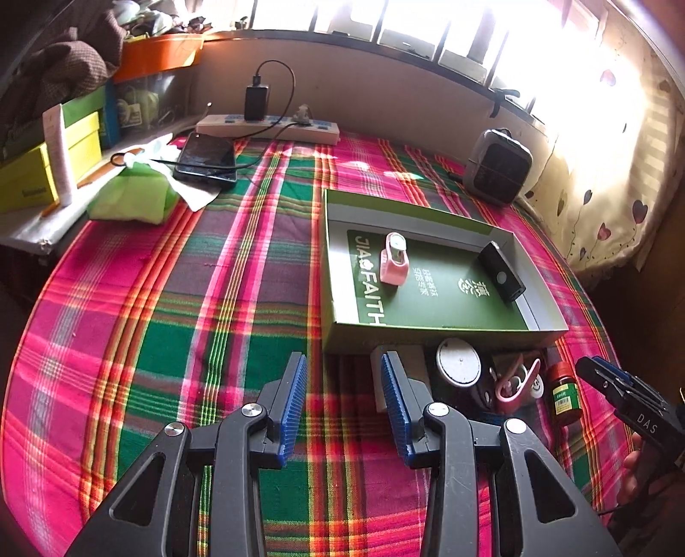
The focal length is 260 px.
Input: Find the distance between pixel (510, 339) and the camera. Roughly is fine.
Output: About 7 in.
Input: What's nearer the camera in this picture, pixel (133, 333) or pixel (148, 435)?
Output: Pixel (148, 435).
Input: Find the depth of pixel (421, 243). Roughly is fine.
Output: About 10 in.
Input: Tell me how far into the scene pixel (358, 179) sits, measured from the camera. Roughly is fine.
Output: About 13 in.
